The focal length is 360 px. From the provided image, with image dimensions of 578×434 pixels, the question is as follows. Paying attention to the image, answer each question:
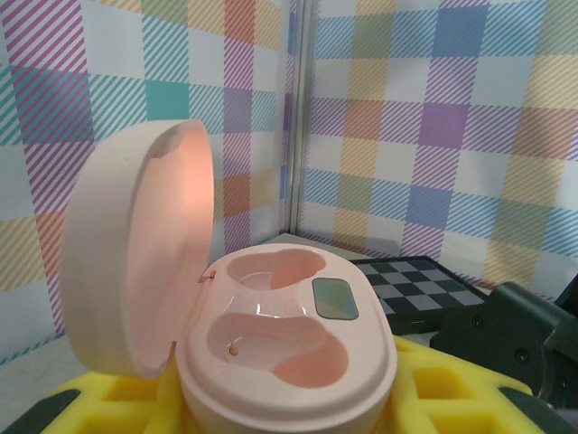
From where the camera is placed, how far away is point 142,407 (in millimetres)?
57

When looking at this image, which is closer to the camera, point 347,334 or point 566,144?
point 347,334

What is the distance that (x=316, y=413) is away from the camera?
5.1 cm

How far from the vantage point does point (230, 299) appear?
0.073 meters

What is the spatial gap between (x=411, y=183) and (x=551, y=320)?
674 mm

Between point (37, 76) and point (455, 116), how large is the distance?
2.337ft

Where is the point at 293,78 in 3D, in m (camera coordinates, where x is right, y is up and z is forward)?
(0.024, 0.339, 0.858)

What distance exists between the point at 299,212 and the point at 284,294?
0.893 meters

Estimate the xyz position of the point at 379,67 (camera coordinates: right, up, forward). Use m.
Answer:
(0.212, 0.333, 0.779)

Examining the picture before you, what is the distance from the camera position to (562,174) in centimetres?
64.3

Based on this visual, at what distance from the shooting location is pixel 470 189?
0.731 meters

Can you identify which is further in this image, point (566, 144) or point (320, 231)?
point (320, 231)

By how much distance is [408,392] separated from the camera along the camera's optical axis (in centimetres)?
6.1

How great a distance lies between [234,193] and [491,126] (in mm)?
535

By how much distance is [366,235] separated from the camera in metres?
0.884

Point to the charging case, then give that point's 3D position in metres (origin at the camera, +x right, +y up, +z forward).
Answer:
(290,353), at (0.001, -0.025, 0.064)

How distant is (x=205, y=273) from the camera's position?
8.4 centimetres
